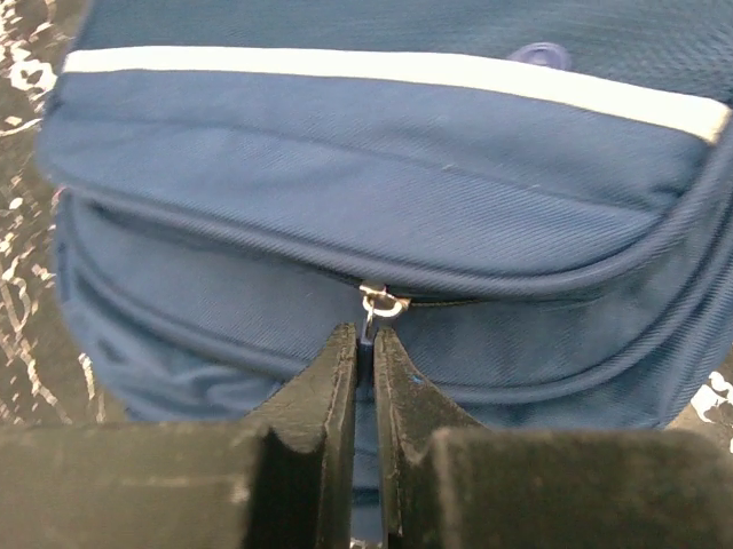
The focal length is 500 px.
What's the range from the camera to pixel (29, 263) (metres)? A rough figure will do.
0.32

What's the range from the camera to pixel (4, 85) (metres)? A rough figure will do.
0.36

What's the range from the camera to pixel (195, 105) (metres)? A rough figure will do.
0.15

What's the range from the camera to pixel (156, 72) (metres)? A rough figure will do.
0.16

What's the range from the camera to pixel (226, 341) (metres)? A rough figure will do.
0.15

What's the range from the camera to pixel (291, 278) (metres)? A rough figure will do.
0.14

